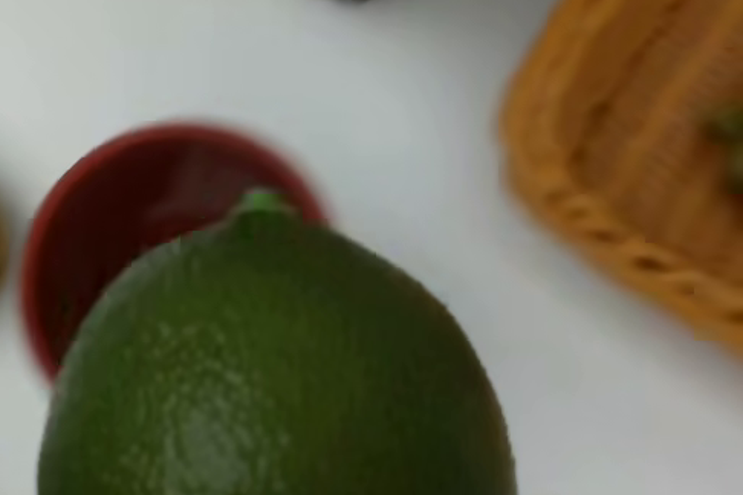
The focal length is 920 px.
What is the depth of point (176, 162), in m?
0.261
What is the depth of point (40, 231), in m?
0.251
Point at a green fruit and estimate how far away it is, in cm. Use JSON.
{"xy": [277, 454], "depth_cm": 8.7}
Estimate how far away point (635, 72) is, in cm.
32.9
